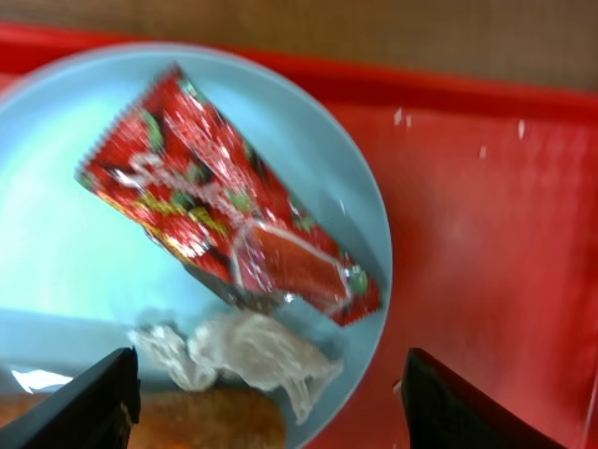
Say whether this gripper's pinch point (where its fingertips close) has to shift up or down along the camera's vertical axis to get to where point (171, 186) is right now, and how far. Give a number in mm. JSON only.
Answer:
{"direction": "up", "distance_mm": 48}

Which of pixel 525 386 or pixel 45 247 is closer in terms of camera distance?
pixel 45 247

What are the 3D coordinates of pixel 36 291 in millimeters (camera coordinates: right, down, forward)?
(-104, 26, 153)

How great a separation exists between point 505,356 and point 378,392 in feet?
0.290

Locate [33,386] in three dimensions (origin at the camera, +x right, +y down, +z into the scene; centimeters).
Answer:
(-10.8, 6.6, 15.7)

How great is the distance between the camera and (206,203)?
158mm

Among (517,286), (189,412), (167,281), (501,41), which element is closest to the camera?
(189,412)

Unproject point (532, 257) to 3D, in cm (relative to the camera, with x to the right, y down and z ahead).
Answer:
(13.8, 2.0, 24.7)

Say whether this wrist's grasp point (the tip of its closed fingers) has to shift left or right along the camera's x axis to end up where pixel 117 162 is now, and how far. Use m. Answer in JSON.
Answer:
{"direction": "left", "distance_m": 0.055}

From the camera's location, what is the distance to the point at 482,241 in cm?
23.1

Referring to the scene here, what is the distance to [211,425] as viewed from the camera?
0.151 meters

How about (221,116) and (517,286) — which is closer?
(221,116)

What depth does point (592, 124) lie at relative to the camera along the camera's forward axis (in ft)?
0.800

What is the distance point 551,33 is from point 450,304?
15.8 cm

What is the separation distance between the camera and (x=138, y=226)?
0.164 metres

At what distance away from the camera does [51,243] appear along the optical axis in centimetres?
15.3

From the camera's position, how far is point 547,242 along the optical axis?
0.817ft

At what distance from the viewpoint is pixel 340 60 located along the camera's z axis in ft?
0.614

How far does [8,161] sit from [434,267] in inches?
7.92

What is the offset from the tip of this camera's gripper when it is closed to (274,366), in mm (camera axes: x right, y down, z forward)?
(-3, 22, 66)

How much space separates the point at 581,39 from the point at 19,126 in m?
0.283

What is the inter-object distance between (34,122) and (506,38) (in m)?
0.226

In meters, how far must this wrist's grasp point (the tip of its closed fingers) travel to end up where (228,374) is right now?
0.077

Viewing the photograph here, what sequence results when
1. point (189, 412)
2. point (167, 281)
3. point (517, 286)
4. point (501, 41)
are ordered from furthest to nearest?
point (517, 286) > point (501, 41) > point (167, 281) > point (189, 412)

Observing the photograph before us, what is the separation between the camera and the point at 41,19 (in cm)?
14.3

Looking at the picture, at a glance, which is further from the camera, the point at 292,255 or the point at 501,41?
the point at 501,41

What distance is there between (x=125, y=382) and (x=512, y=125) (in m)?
0.225
